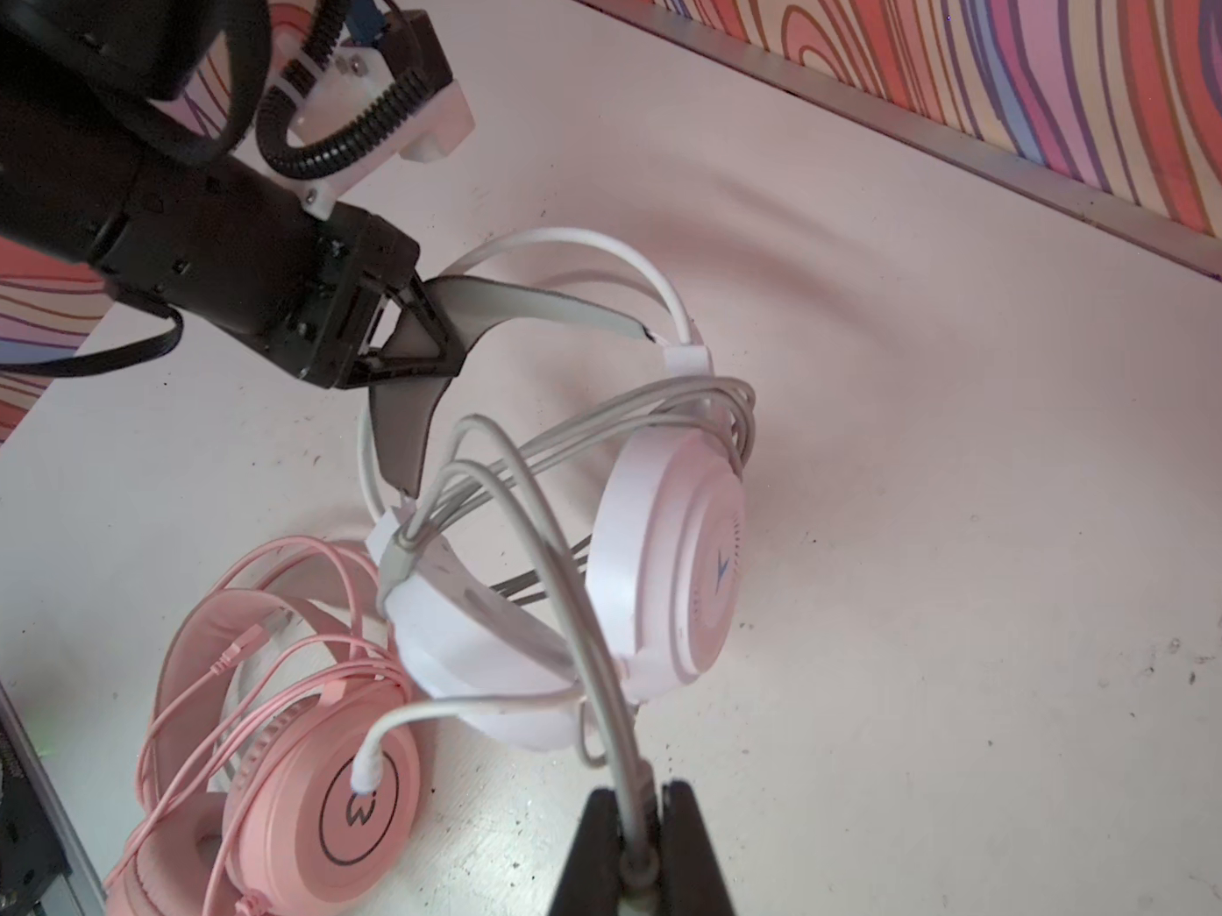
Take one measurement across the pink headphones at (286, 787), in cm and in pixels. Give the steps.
Actual size ≈ 17.4 cm
Endpoints: (142, 749), (412, 821)
Size in the image = √((412 - 142)² + (821 - 749)²) = 279 px
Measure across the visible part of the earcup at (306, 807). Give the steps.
Actual size ≈ 9.2 cm
Endpoints: (244, 818), (420, 789)
Size in the image = √((420 - 244)² + (818 - 789)²) = 178 px
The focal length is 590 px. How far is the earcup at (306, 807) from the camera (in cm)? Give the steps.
Distance = focal length · actual size / size in the image = 590 · 9.2 / 178 = 30.5 cm
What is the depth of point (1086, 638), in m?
0.296
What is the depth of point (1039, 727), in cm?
29.2
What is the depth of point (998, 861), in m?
0.282
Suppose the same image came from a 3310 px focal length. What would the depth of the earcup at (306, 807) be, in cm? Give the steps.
Distance = focal length · actual size / size in the image = 3310 · 9.2 / 178 = 171.1 cm
